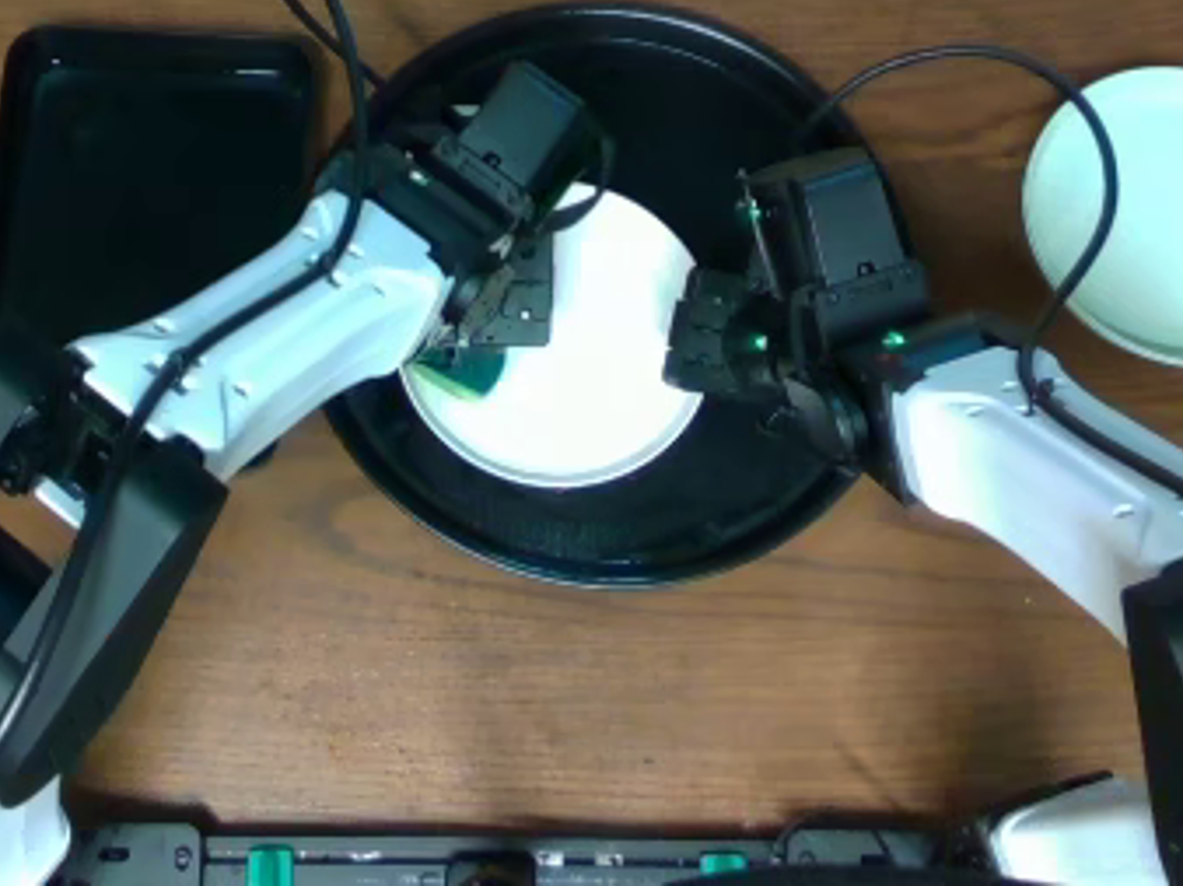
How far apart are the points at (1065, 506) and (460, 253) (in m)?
0.235
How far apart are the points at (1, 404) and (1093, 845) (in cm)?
43.4
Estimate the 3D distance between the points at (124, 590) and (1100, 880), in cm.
39.3
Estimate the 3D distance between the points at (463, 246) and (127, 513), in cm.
21.7
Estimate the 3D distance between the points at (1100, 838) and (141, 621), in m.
0.368
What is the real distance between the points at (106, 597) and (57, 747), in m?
0.060
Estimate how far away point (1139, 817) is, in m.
0.549
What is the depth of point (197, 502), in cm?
46.0
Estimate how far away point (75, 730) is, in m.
0.490
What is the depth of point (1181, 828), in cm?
47.4
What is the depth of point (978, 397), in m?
0.609
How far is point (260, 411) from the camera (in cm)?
52.2
